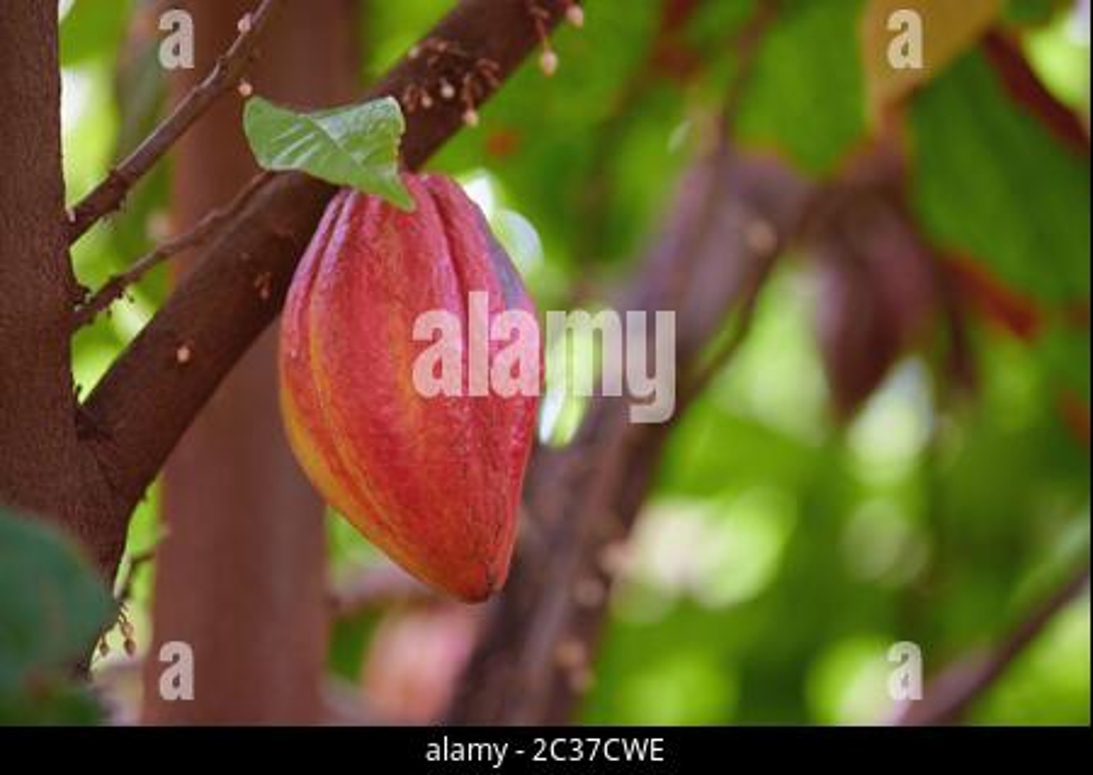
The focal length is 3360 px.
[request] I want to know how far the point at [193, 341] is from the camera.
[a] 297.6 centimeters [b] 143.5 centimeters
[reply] [b] 143.5 centimeters
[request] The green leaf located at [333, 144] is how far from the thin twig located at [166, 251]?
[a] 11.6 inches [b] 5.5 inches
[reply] [b] 5.5 inches
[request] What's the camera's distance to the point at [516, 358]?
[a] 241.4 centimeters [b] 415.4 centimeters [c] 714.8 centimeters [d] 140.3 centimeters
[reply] [d] 140.3 centimeters
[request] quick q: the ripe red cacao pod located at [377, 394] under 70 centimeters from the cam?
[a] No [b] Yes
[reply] [a] No
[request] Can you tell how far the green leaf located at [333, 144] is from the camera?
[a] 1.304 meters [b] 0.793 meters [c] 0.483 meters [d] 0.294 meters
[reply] [a] 1.304 meters
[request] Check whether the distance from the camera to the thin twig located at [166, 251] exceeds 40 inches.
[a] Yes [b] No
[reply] [a] Yes
